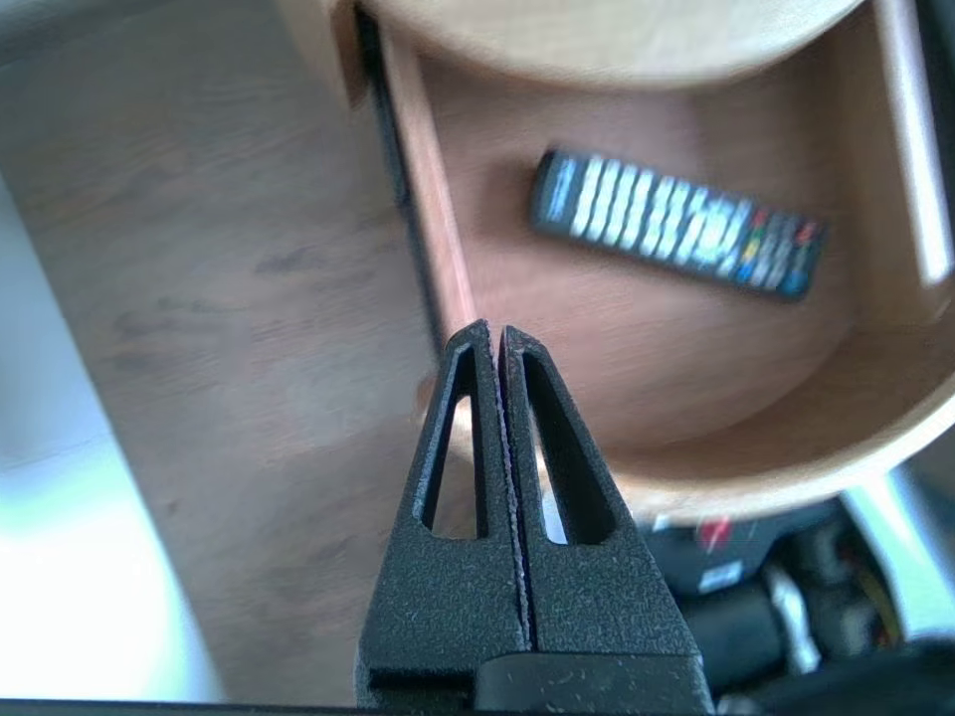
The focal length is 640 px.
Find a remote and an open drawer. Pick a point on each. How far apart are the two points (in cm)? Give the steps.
Remote: pixel (675, 223), depth ≈ 39.3 cm
Open drawer: pixel (849, 439), depth ≈ 33.6 cm
Offset across the image ≈ 14.5 cm
Depth offset = 39.3 - 33.6 = 5.7 cm
Straight-line distance = √(offset across the image² + depth offset²) = √(14.5² + 5.7²) = 15.6 cm
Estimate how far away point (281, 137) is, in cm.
88.7
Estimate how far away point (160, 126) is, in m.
0.87
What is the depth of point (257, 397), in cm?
91.3
